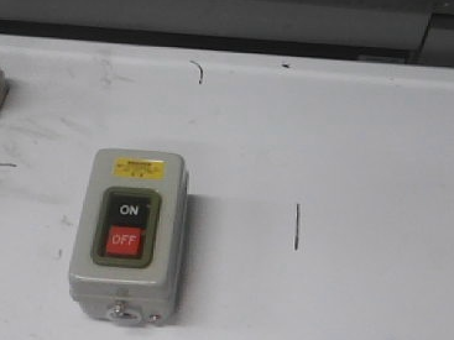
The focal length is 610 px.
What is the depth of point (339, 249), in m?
0.404
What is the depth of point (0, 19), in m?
0.496
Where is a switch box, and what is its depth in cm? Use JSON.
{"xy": [125, 266], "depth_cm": 33.1}
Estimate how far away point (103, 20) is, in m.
0.490
